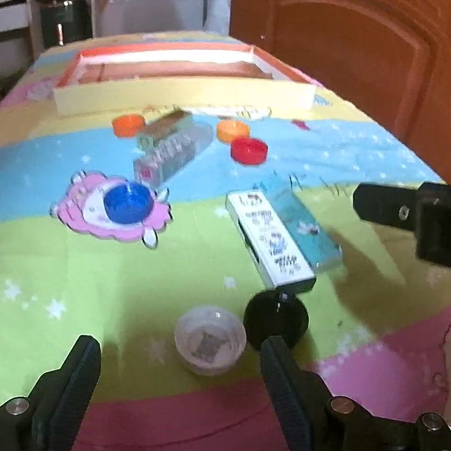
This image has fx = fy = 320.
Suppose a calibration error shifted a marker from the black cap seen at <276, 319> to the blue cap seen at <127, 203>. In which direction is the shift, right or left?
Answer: Left
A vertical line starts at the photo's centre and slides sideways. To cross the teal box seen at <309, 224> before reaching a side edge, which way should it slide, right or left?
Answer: Right
